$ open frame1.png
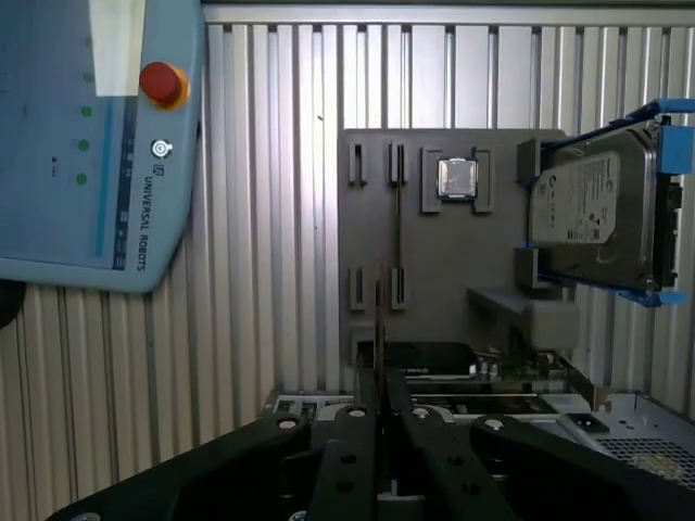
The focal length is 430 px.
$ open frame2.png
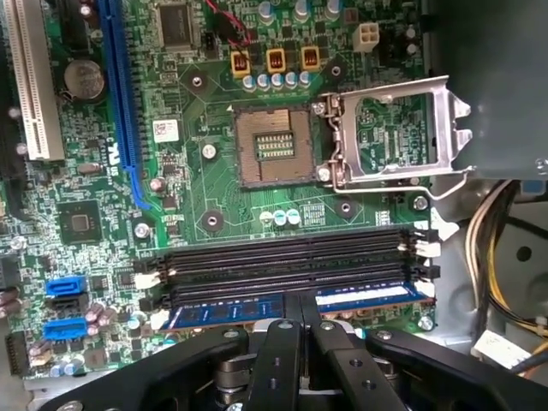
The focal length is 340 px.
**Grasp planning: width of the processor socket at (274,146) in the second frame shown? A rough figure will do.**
About 4 centimetres, judging by the image.

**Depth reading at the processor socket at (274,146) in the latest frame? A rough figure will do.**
It's roughly 18 centimetres from the lens.

